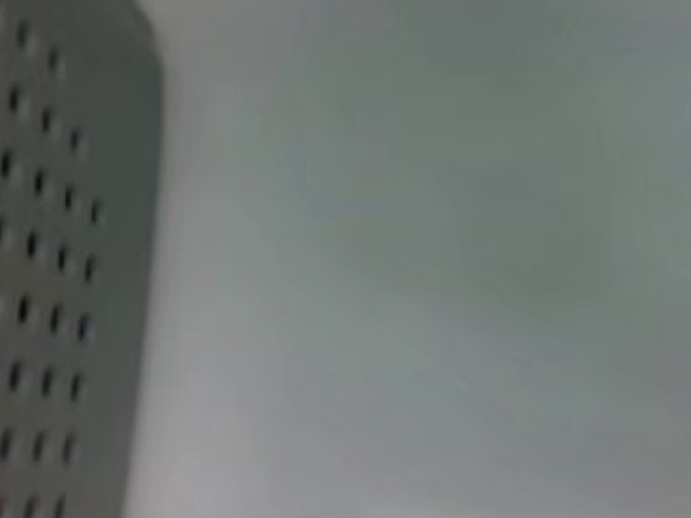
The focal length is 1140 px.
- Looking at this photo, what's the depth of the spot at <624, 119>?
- 22.8 cm
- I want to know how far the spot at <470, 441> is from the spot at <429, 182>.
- 5.3 cm
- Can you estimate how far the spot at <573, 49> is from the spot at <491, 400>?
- 7.4 cm
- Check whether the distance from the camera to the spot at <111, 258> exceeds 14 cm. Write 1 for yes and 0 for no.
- 1
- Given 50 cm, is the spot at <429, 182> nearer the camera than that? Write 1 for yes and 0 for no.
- 1
